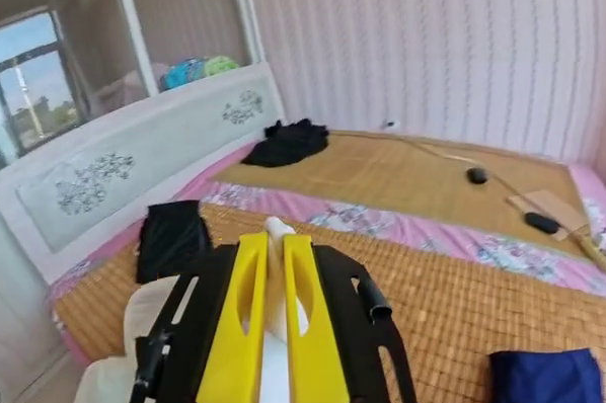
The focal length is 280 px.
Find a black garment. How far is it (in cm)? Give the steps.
Position in the image: (174, 235)
Opposite edges: (139, 246), (207, 229)
Size in the image = √((207 − 139)² + (246 − 229)²) = 70 px
Physical size ≈ 23.1 cm
Distance from the camera = focal length × physical size / size in the image = 280 × 23.1 / 70 = 92.4 cm
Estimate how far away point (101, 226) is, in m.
1.072
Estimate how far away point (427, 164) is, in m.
1.099
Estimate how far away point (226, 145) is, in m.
1.463
